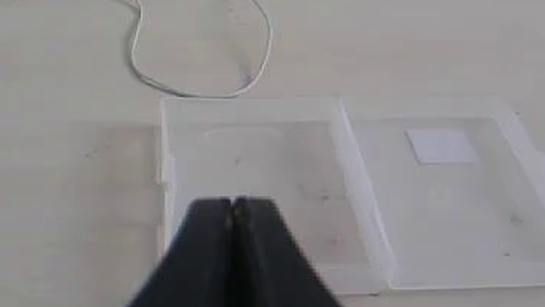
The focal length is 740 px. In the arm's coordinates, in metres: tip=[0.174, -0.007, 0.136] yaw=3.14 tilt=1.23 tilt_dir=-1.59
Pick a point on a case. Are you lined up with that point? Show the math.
Case: at (355, 186)
Spot straight below the gripper: below the picture
Offset right in the picture ~ 0.067 m
Offset up in the picture ~ 0.166 m
Picture right, in the arm's axes = (cos(yaw), sin(yaw)) = (cos(3.14), sin(3.14)) = (-1.000, 0.002)
Picture up, in the arm's axes = (-sin(yaw), cos(yaw)) = (-0.002, -1.000)
Move = offset right * picture right + offset up * picture up = 0.067 * (-1.000, 0.002) + 0.166 * (-0.002, -1.000) = (-0.067, -0.166) m
Goal = tip + move = (0.174, -0.007) + (-0.067, -0.166) = (0.107, -0.173) m
Length of the move = sqrt((-0.067)**2 + (-0.166)**2) = 0.179 m
Lined up (within 0.02 m)? 0.179 >= 0.02, so no
